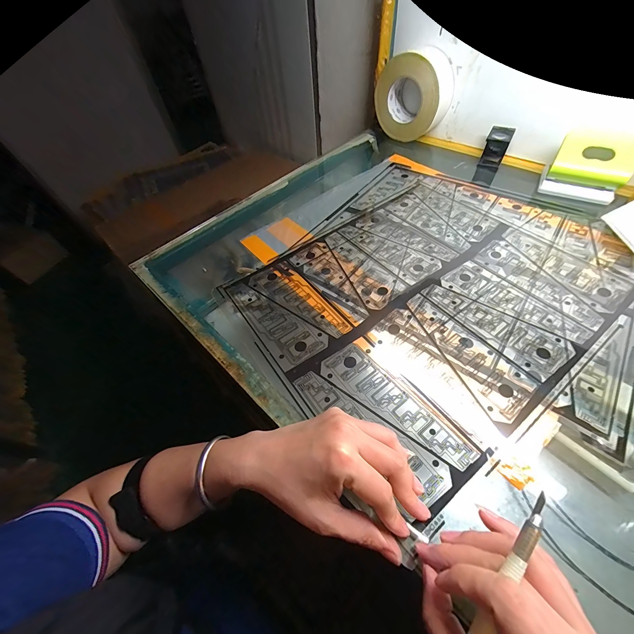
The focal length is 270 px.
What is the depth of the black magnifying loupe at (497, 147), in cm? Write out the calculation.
Edges: (504, 126), (486, 167)
True span ≈ 8.2 cm
Apparent span = √((504 - 486)² + (167 - 126)²) = 45 px
Depth = focal length × true span / apparent span = 270 × 8.2 / 45 = 49.2 cm
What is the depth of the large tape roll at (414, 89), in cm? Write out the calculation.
Edges: (413, 50), (413, 141)
True span ≈ 18.5 cm
Apparent span = 141 - 50 = 91 px
Depth = focal length × true span / apparent span = 270 × 18.5 / 91 = 54.9 cm
